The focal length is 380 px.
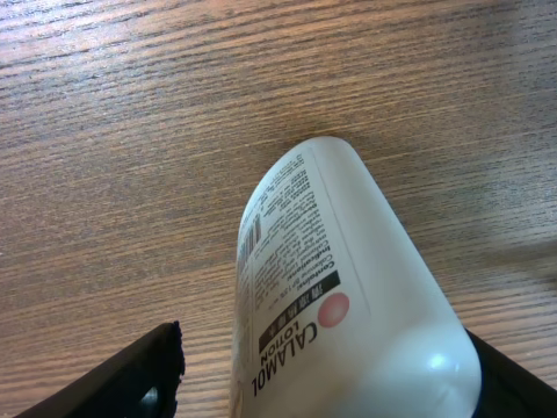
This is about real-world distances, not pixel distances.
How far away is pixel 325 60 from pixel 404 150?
0.04m

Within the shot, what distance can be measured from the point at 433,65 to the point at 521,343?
0.516ft

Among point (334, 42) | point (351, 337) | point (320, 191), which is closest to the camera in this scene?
point (351, 337)

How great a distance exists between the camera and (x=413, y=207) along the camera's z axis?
146 millimetres

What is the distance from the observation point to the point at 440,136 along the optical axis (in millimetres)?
132

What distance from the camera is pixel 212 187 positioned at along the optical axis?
0.469ft

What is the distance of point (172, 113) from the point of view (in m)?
0.13

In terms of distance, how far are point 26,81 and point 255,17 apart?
75 mm

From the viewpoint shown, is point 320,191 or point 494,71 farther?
point 494,71

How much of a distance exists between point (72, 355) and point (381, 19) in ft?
0.65

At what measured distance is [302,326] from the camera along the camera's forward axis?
66mm

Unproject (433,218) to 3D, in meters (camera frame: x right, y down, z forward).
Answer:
(0.063, 0.004, 0.149)

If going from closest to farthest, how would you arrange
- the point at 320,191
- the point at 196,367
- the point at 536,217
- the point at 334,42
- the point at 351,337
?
the point at 351,337, the point at 320,191, the point at 334,42, the point at 536,217, the point at 196,367

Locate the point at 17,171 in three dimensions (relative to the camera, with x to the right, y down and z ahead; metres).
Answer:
(-0.091, -0.013, 0.141)

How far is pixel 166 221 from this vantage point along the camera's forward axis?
151mm

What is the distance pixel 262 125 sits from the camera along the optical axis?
131 millimetres

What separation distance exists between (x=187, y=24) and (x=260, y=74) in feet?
0.08

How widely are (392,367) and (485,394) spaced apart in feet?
0.09

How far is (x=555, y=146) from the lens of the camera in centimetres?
13.2

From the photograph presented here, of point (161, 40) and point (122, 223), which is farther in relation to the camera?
point (122, 223)

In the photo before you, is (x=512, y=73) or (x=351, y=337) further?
(x=512, y=73)

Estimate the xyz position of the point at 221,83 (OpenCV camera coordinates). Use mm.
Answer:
(-18, -41, 124)

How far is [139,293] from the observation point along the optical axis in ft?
0.56
